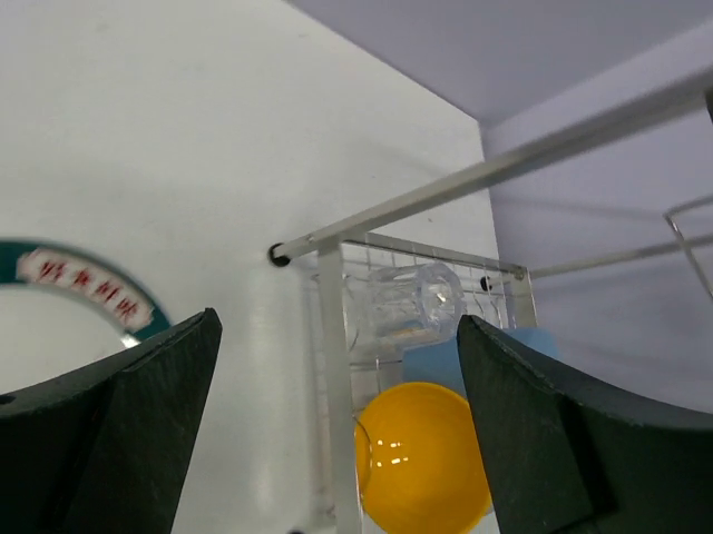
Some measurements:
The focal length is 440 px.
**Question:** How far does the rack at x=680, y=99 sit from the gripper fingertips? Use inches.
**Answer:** 6.9 in

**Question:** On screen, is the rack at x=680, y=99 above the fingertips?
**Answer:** yes

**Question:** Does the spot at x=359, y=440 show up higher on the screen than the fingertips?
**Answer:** no

